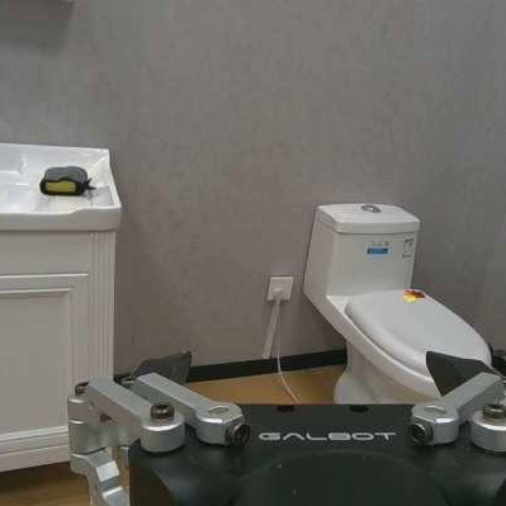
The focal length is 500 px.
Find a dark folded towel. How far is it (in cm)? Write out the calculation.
Location: (66, 180)
Opposite edges: (41, 181), (90, 181)
Size in the image = 90 - 41 = 49 px
True size ≈ 10.7 cm
Depth = focal length * true size / size in the image = 500 * 10.7 / 49 = 109.2 cm
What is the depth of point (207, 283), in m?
1.667
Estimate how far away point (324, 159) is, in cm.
165.8
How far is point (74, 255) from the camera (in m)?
1.002
